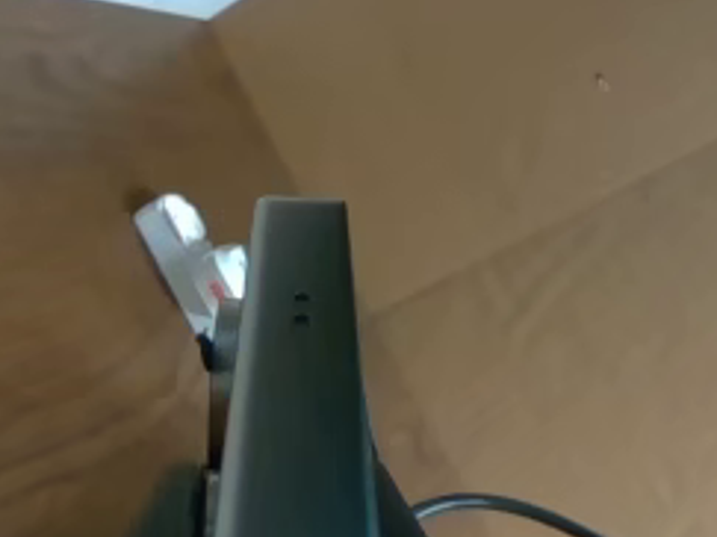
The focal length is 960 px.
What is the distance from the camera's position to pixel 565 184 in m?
1.07

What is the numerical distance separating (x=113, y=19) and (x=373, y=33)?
326 mm

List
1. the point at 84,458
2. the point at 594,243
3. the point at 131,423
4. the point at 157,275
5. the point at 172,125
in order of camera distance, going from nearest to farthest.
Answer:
the point at 84,458 < the point at 131,423 < the point at 157,275 < the point at 172,125 < the point at 594,243

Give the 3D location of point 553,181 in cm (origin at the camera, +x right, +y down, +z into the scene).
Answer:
(21.2, -9.8, 107.3)

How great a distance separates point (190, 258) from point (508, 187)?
471 mm

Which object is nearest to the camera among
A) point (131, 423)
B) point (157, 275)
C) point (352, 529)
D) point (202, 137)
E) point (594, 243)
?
point (352, 529)

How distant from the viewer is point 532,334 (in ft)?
3.65

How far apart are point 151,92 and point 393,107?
321 mm

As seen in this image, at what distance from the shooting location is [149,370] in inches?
25.86

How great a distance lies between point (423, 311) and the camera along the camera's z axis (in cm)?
114.1

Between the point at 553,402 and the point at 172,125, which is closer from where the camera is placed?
the point at 172,125

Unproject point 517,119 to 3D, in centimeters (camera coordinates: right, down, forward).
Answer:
(17.4, -16.6, 107.0)

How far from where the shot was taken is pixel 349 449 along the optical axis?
3.35 inches

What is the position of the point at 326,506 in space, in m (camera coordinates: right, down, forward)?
(-0.003, 0.019, 0.079)

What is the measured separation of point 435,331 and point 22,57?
0.60 meters

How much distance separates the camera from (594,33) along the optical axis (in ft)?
3.38

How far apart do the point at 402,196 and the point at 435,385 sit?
224 mm

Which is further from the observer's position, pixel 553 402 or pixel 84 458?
pixel 553 402

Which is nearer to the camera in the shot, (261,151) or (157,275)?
(157,275)

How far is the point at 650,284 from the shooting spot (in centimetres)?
106.7

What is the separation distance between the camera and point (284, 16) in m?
1.13

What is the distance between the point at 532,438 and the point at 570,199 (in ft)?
0.91

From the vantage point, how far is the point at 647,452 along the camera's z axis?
3.613 feet
